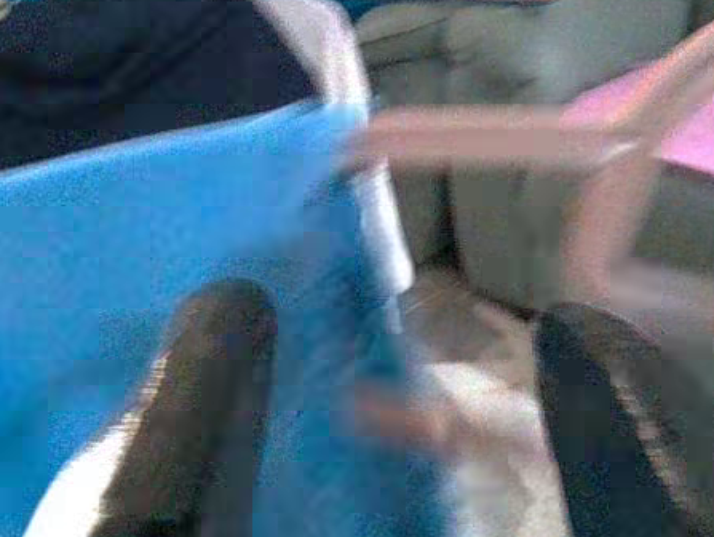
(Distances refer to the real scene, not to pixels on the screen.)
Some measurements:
<question>Say how far the spot at column 507, row 536 is from the spot at column 221, row 390.</question>
<answer>92.7 cm.</answer>
<question>What is the Euclidean distance between the spot at column 192, row 336 and the spot at column 141, row 429?</question>
<answer>1.7 cm.</answer>
<question>If I'm looking through this camera, how far away is the spot at column 192, row 336?</question>
<answer>8.0 cm.</answer>
<question>Please determine whether the spot at column 221, row 390 is closer to the camera than the spot at column 293, row 214. (yes/no)</question>
<answer>Yes.</answer>
<question>For this image, determine the depth of the spot at column 507, row 536.</question>
<answer>89.4 cm.</answer>
<question>I'm checking: the spot at column 141, row 429 further than 3 cm from the camera? (yes/no)</question>
<answer>Yes.</answer>
<question>I'm trying to figure out if the spot at column 535, row 5 or the spot at column 622, row 392 is closer to the camera. Which?</question>
<answer>The spot at column 622, row 392.</answer>
<question>Length of the straight line joining the spot at column 535, row 5 and the spot at column 622, row 392?</question>
<answer>107.4 cm.</answer>
